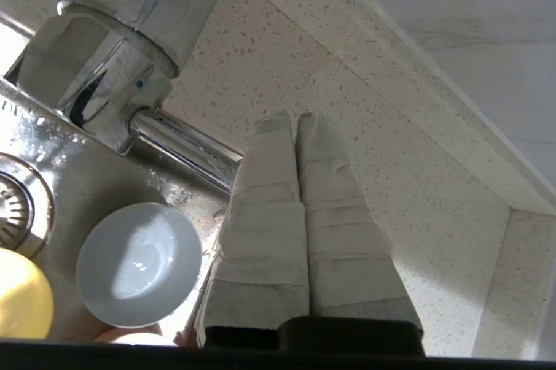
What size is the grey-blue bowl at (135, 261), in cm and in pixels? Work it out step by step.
Physical size ≈ 11.5 cm
Edge pixels: (97, 223), (179, 305)
Apparent size = √((179 − 97)² + (305 − 223)²) = 116 px
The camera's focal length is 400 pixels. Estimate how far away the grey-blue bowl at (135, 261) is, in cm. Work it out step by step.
Depth = focal length × physical size ÷ apparent size = 400 × 11.5 ÷ 116 = 39.7 cm
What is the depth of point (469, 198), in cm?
34.5
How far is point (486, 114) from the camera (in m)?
0.272
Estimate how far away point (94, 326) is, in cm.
37.5
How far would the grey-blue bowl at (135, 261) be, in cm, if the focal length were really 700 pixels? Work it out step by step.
Depth = focal length × physical size ÷ apparent size = 700 × 11.5 ÷ 116 = 69.4 cm
